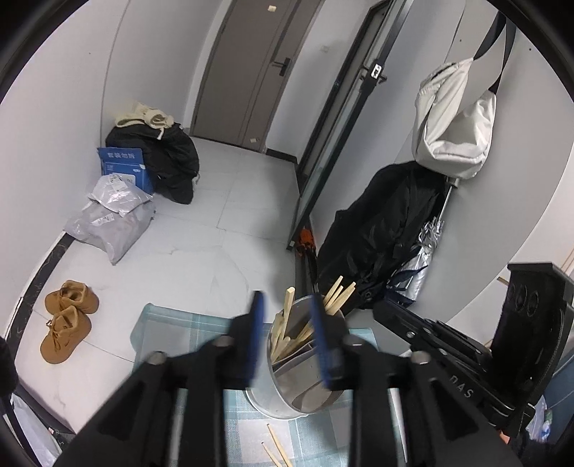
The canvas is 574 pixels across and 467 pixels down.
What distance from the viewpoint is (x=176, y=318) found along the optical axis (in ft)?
1.042

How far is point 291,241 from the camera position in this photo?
116.2 centimetres

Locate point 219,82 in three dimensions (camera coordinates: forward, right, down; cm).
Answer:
(173.1, -68.8, -165.1)

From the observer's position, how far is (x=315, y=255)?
1.163 metres

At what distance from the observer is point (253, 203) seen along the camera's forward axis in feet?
4.782

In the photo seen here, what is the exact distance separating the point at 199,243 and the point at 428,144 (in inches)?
39.83

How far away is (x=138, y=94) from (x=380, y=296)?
1.602m

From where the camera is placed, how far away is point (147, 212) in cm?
93.7

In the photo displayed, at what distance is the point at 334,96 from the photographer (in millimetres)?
1648

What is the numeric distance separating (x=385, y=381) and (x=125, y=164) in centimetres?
124.2

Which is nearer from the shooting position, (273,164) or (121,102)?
(121,102)

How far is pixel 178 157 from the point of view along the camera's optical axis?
101.0 cm

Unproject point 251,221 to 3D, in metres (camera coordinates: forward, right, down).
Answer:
(1.310, -0.209, -0.142)

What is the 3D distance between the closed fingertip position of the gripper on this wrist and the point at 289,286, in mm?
922

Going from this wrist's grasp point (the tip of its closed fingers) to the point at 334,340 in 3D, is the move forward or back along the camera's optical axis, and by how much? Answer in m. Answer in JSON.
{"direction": "back", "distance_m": 0.044}

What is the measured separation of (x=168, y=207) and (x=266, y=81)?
161.6 cm

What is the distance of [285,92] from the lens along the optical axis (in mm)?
1845

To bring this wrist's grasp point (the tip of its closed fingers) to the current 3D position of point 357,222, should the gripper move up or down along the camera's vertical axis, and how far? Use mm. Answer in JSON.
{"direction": "up", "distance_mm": 96}

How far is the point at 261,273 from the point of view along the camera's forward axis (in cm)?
103.4

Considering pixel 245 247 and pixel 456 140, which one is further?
pixel 245 247

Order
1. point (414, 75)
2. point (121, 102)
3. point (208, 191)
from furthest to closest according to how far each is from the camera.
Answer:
point (208, 191) > point (121, 102) > point (414, 75)

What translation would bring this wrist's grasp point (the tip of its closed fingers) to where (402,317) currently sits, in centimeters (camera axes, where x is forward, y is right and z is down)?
(1.7, 8.9, 2.1)

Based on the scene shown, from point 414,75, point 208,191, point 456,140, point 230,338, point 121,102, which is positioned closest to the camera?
point 230,338

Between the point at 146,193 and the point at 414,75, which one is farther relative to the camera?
the point at 146,193

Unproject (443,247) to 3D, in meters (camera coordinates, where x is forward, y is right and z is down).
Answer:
(0.426, 0.369, 0.005)

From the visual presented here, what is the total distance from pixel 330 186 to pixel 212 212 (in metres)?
0.696

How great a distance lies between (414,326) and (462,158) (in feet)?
1.194
